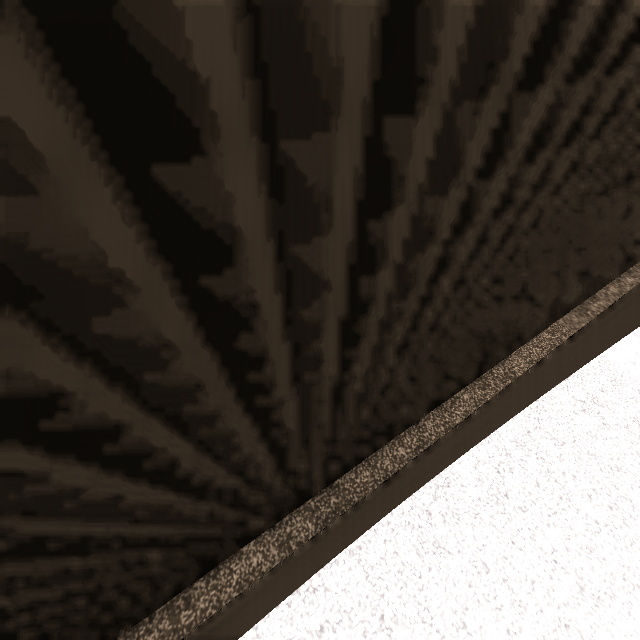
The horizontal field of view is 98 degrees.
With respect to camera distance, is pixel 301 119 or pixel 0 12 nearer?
pixel 0 12

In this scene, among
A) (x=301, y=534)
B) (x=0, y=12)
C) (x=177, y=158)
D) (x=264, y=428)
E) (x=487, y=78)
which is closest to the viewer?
(x=0, y=12)

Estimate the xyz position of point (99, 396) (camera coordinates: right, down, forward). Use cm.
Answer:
(-8.4, 2.9, 10.4)

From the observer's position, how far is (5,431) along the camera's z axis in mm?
93

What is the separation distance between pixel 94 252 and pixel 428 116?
0.114 m

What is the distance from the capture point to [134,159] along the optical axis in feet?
0.203

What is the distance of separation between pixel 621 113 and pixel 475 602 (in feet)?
3.226

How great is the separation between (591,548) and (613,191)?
0.977m

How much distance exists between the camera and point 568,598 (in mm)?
681

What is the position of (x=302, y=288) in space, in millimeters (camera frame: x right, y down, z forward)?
(-8, -14, 125)

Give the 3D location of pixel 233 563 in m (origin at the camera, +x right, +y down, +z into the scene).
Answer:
(-0.224, 0.631, 0.711)

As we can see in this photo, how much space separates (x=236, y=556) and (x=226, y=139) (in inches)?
37.44

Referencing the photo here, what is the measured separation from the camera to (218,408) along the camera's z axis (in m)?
0.159

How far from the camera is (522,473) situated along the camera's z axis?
2.790 ft

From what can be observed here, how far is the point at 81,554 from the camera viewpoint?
7.76 inches

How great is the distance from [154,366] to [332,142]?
0.341ft

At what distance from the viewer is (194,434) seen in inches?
6.48

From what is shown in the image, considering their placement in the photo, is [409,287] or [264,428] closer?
[409,287]

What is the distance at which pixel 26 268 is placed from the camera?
0.214ft

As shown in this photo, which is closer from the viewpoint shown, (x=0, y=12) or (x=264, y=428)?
(x=0, y=12)

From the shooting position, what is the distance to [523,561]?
0.722m

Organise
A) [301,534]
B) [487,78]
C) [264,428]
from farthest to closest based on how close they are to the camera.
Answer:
1. [301,534]
2. [264,428]
3. [487,78]

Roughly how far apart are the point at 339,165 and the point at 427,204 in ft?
0.199
